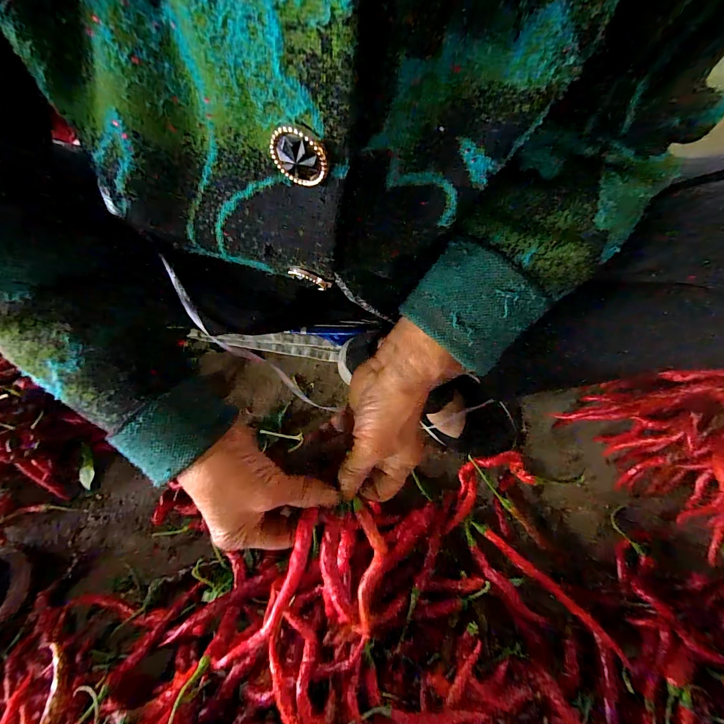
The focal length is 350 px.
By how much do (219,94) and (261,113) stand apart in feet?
0.05

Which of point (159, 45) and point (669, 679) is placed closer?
point (159, 45)

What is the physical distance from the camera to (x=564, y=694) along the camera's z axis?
32.9 cm

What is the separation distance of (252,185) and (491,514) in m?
0.41

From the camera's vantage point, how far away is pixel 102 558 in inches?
15.37

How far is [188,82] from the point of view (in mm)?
139

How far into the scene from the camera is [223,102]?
133 millimetres

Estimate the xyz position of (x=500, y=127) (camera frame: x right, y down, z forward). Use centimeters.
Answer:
(5.6, -9.5, 14.2)

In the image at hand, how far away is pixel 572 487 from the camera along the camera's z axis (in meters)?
0.42

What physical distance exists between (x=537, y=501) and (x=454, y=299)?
309mm

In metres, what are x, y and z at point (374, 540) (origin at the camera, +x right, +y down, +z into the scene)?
(0.010, 0.141, 0.277)

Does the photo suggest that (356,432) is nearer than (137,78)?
No

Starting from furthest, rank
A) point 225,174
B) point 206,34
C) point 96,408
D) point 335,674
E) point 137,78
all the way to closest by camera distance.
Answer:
point 335,674, point 96,408, point 225,174, point 137,78, point 206,34

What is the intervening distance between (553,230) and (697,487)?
0.37 m

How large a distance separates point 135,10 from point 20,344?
17.5 cm

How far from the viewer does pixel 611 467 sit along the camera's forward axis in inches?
16.51

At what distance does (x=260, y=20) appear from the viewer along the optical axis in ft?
0.35

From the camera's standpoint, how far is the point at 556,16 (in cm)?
11.4

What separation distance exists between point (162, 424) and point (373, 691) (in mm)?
310

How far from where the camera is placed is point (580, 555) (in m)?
0.39

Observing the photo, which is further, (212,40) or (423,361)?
(423,361)

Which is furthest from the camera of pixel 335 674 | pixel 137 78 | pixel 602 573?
pixel 602 573

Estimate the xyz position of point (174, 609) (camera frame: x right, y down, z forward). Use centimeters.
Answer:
(-19.3, 25.5, 36.2)
